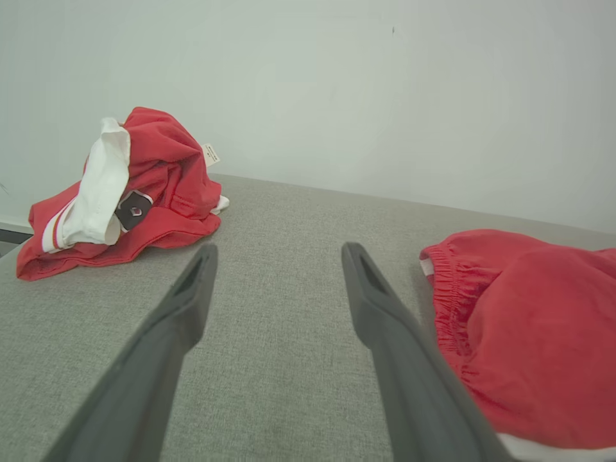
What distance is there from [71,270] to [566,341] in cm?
40.8

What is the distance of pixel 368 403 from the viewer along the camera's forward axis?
200 mm

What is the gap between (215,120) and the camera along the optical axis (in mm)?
619

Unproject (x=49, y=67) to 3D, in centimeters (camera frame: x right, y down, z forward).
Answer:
(-52.5, -33.7, 57.7)

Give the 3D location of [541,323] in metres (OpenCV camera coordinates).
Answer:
(0.172, 0.068, 0.239)

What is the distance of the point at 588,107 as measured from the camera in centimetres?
60.0

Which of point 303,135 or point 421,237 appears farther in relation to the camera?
point 303,135

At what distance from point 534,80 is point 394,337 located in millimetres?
700

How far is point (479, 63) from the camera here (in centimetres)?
57.4

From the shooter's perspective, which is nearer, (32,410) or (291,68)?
(32,410)

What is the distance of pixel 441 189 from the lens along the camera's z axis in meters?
0.674

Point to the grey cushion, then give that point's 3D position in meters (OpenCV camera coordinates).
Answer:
(276, 359), at (-0.022, 0.091, 0.215)

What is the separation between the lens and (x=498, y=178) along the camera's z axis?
0.661 m

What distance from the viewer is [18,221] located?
0.731 m

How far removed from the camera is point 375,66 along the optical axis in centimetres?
57.7

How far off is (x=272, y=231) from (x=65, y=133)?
0.612m

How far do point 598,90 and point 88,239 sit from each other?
82.4cm

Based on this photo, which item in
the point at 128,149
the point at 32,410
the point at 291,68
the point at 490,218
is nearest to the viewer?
the point at 32,410
